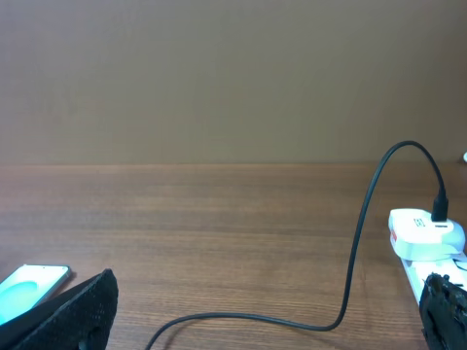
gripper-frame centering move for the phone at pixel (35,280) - left 26.8 cm, down 18.7 cm
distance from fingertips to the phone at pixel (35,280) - 38.3 cm
